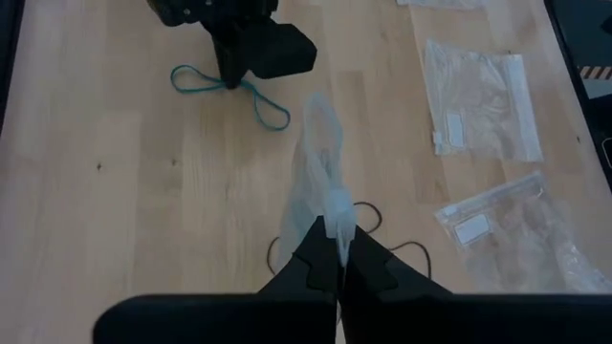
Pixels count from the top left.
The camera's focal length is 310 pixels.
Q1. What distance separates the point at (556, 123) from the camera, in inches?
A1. Roughly 16.9 inches from the viewpoint.

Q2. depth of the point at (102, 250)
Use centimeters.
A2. The point at (102, 250) sits about 28.9 centimeters away.

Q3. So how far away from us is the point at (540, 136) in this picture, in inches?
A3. About 16.5 inches.

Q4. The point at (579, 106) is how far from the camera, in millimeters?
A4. Looks like 447 millimeters.

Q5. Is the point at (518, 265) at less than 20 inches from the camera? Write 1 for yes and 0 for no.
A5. 1

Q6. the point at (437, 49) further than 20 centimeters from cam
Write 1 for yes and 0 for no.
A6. 1

